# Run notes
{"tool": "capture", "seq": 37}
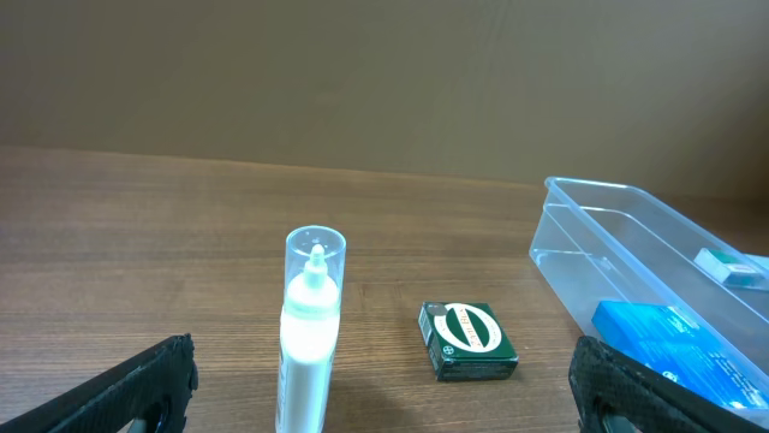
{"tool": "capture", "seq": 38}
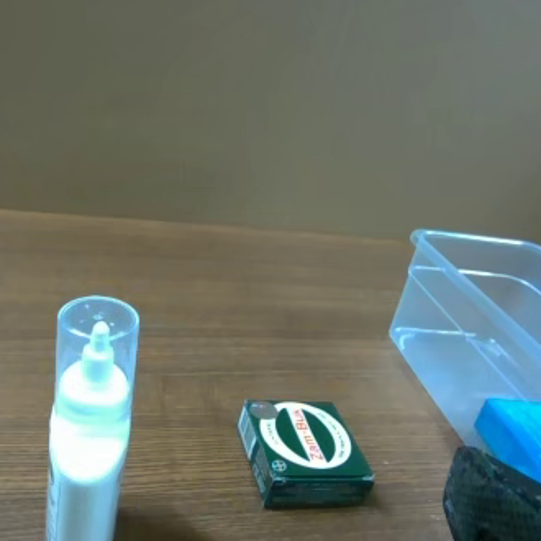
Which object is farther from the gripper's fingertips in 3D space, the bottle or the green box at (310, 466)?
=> the green box
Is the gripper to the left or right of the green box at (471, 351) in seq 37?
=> left
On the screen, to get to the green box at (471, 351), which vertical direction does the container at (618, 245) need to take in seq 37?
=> down
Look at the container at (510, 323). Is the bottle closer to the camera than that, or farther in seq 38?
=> closer
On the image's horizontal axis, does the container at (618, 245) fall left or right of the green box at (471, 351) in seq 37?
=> right
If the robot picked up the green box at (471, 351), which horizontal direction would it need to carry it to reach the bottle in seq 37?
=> left
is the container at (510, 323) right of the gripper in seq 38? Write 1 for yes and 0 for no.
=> 1
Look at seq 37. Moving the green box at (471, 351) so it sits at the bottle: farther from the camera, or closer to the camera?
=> closer
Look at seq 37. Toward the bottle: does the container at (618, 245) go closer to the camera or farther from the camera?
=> closer
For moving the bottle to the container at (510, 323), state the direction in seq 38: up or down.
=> up
